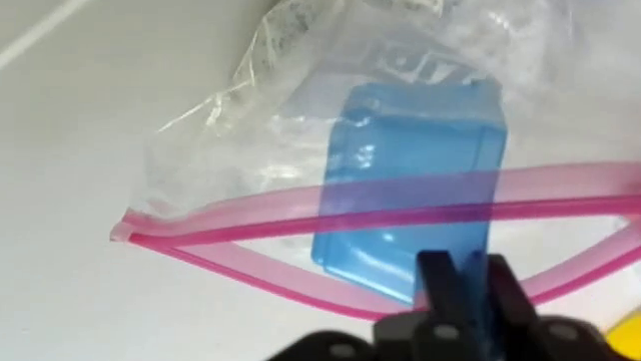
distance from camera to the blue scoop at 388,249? 174 mm.
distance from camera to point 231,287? 383 mm.
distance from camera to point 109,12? 360 mm.
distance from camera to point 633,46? 355 mm.
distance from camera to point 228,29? 362 mm.
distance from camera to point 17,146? 366 mm.
